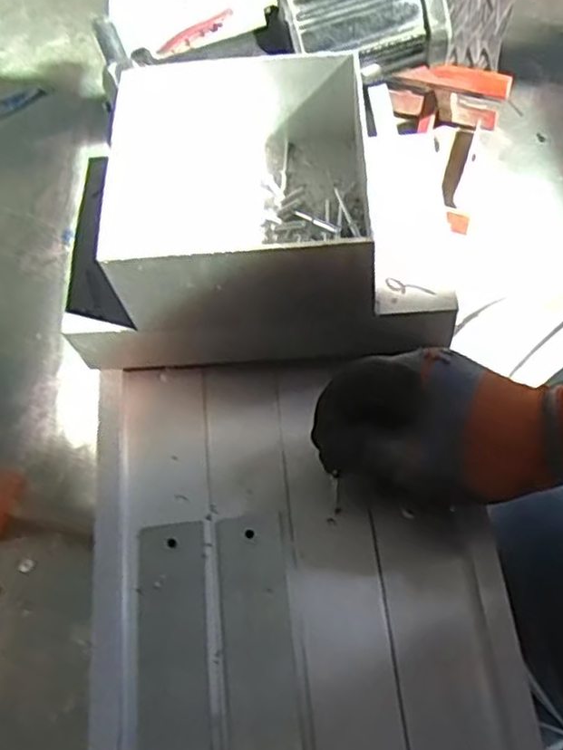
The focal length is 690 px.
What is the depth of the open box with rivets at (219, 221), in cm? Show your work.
Edges: (224, 59), (221, 362)
Actual span ≈ 20.4 cm
Apparent span = √((224 − 221)² + (362 − 59)²) = 303 px
Depth = focal length × actual span / apparent span = 690 × 20.4 / 303 = 46.5 cm
